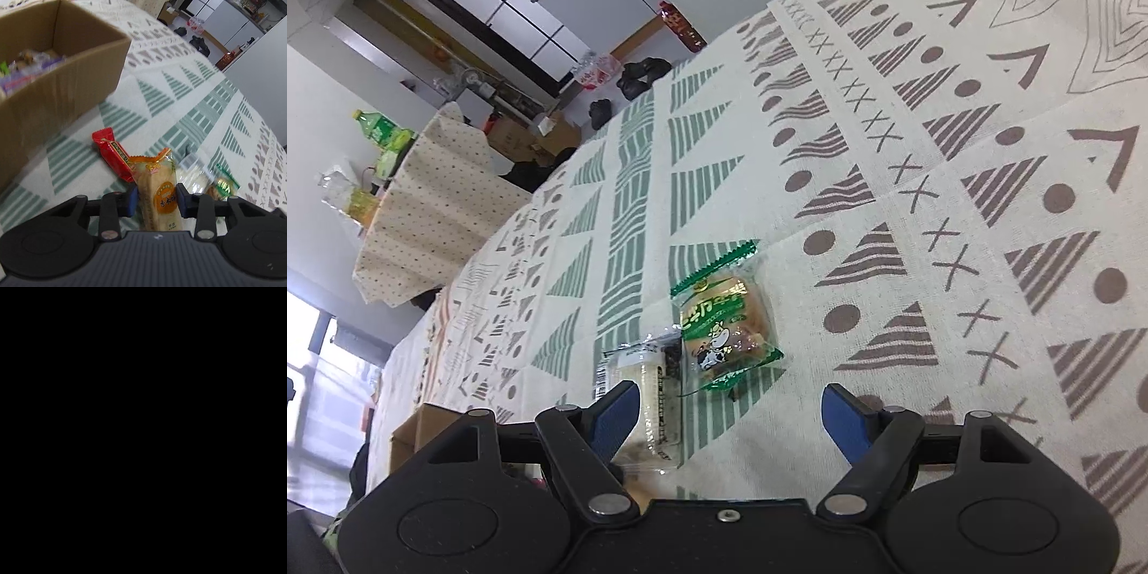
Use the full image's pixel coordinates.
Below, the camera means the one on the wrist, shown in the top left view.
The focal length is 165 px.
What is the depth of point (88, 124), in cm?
18.3
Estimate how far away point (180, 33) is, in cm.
155.7
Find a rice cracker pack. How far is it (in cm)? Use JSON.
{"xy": [158, 189], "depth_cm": 12.7}
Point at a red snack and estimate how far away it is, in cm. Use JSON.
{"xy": [113, 154], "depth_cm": 16.1}
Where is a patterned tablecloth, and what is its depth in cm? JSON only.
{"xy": [181, 93], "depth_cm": 30.8}
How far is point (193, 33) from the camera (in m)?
1.84
